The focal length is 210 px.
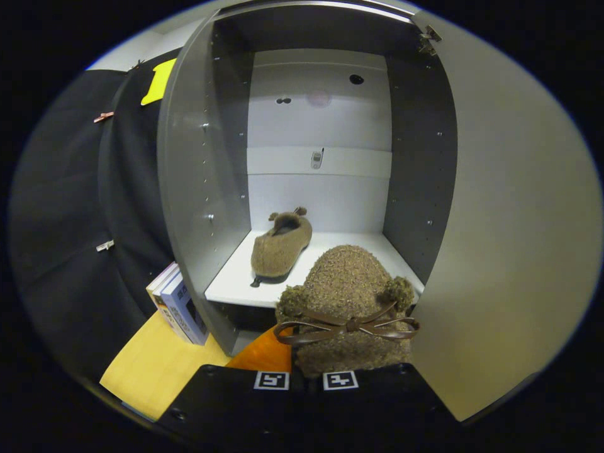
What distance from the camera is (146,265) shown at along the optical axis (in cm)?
71.0

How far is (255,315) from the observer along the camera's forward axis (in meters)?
0.445

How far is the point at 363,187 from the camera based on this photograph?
47.2cm

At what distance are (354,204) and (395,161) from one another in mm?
158

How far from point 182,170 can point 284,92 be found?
13.96 inches

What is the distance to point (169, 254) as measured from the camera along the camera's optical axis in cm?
72.2

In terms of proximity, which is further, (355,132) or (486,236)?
(355,132)

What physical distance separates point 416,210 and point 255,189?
14.61 inches

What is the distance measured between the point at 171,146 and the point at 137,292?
36.96 inches

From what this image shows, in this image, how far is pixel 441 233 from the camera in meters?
0.250

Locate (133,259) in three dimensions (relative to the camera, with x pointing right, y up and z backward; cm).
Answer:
(-74.8, -15.5, -67.5)

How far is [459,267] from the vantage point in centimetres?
18.4

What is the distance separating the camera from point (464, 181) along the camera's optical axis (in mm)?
175

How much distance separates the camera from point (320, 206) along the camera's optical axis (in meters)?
0.503

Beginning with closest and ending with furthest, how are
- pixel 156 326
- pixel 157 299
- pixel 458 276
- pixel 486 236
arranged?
pixel 486 236
pixel 458 276
pixel 157 299
pixel 156 326

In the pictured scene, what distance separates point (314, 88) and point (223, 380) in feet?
1.853

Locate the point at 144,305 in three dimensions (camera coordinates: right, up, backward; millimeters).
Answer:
(-792, -436, -726)

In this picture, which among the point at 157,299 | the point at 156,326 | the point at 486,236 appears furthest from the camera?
the point at 156,326

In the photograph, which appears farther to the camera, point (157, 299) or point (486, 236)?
point (157, 299)

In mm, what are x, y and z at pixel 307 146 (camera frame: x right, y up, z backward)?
(13, 215, -449)

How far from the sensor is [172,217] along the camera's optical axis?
211mm

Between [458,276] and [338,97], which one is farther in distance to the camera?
[338,97]

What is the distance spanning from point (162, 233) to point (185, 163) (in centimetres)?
62.7
